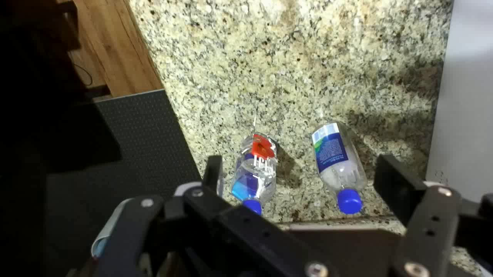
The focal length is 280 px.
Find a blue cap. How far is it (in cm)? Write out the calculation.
Position in the image: (349, 201)
Opposite edges: (349, 188), (350, 214)
Size in the image = √((350 − 349)² + (214 − 188)²) = 26 px
True size ≈ 3.5 cm
Distance from the camera = focal length × true size / size in the image = 280 × 3.5 / 26 = 37.7 cm
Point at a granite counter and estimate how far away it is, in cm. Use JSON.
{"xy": [270, 57], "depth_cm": 46.0}
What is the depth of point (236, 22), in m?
0.434
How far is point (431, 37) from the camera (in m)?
0.421
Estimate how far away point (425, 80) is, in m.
0.458
